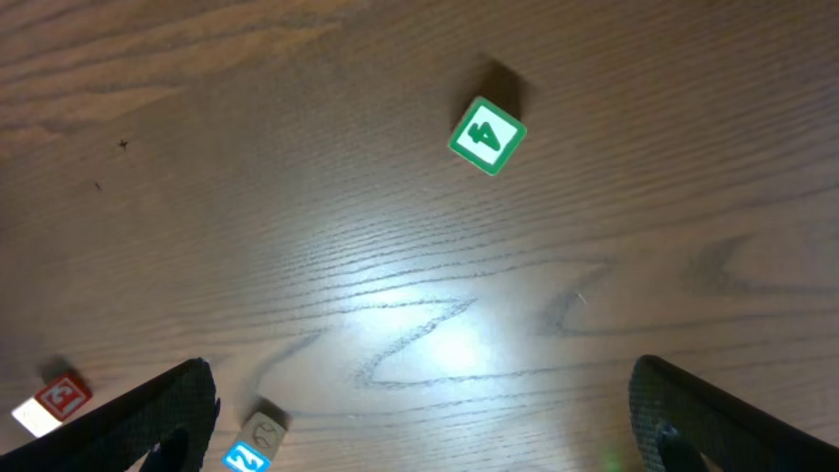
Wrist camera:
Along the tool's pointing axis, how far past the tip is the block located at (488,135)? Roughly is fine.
~14 cm
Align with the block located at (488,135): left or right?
Right
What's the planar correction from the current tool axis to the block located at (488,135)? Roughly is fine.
Right 4 cm, up 3 cm
